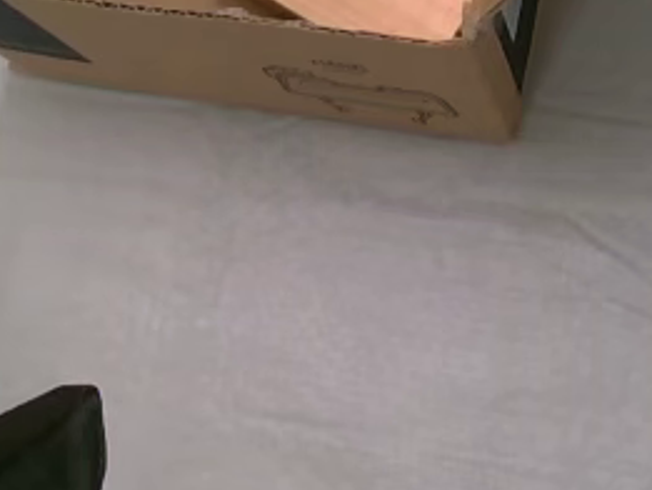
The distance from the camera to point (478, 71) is 29.5 centimetres.
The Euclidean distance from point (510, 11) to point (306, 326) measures 14.8 centimetres.
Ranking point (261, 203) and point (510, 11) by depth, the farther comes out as point (261, 203).
